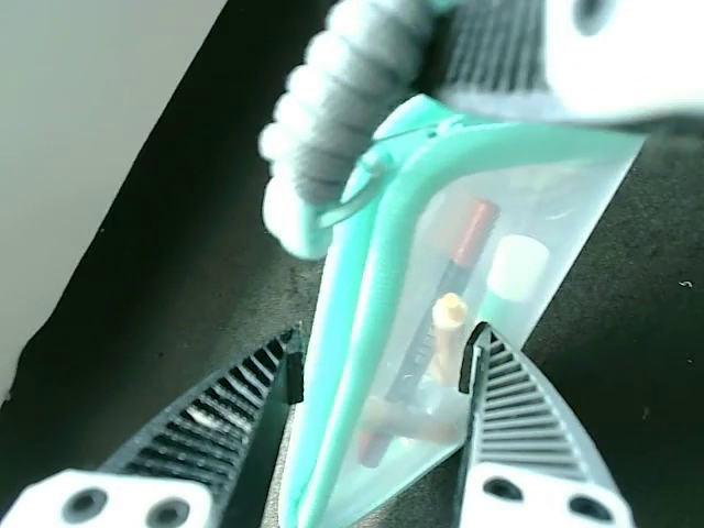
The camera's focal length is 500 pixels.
<question>How far from the camera would you say the point at <205, 397> is?</question>
<answer>Roughly 10.1 centimetres</answer>
<question>Can you see whether the point at <507, 417> or the point at <202, 206> is farther from the camera?</question>
<answer>The point at <202, 206></answer>
<question>Is it the point at <1, 318> or the point at <13, 122> that's closer to the camera?</question>
<answer>The point at <13, 122></answer>
<question>how far apart the point at <652, 351> and the point at <1, 318></question>
<answer>Roughly 49.1 centimetres</answer>
<question>closer one? the point at <652, 351> / the point at <222, 411></question>
<answer>The point at <222, 411></answer>
<question>What is the Euclidean distance between the point at <507, 417> and the point at <13, 122>?</question>
<answer>Roughly 40.0 centimetres</answer>
